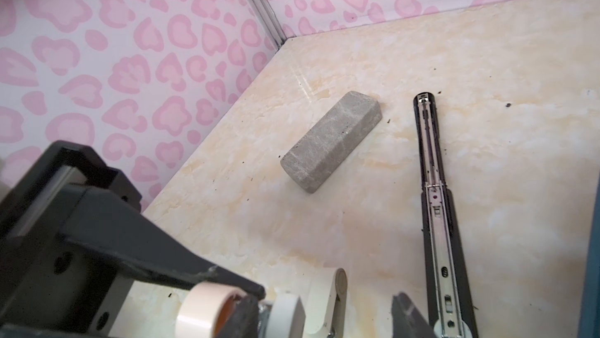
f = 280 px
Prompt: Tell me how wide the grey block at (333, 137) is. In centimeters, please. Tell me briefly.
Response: In reality, the grey block at (333, 137) is 6.8 cm wide.

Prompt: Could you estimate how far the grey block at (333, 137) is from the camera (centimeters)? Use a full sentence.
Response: The camera depth at the grey block at (333, 137) is 39.3 cm.

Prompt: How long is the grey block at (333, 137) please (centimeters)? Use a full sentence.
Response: Taking its longest dimension, the grey block at (333, 137) measures about 16.0 cm.

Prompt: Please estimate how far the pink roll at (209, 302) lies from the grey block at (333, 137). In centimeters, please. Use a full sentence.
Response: The grey block at (333, 137) lies at a distance from the pink roll at (209, 302) of about 30.5 cm.

